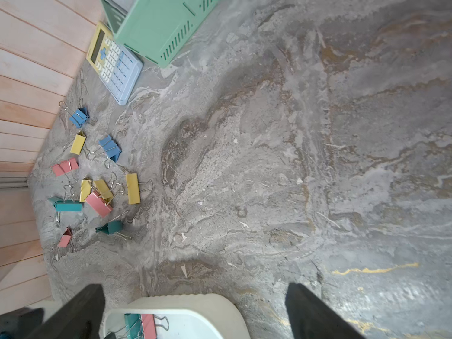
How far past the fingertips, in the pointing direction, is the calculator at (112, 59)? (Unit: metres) around 0.37 m
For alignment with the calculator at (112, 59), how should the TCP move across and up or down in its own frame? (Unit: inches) left by 6 in / up by 4 in
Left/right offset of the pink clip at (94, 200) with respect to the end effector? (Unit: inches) left by 8 in
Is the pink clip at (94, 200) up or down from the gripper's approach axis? down
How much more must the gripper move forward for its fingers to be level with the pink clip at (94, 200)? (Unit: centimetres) around 29 cm
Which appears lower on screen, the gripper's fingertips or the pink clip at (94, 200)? the gripper's fingertips
